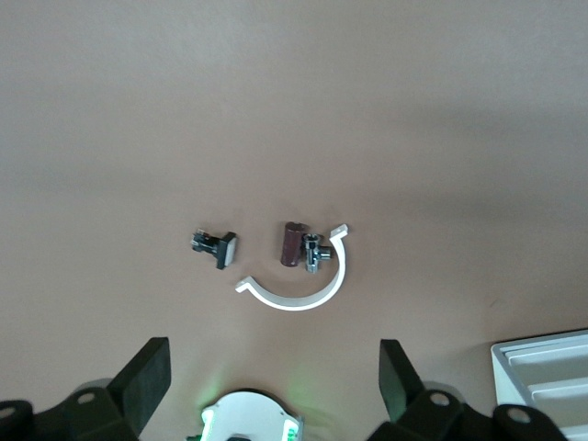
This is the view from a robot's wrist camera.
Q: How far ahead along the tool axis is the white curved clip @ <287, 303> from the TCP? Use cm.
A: Approx. 39.5 centimetres.
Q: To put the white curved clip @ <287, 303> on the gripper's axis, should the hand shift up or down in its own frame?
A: Down.
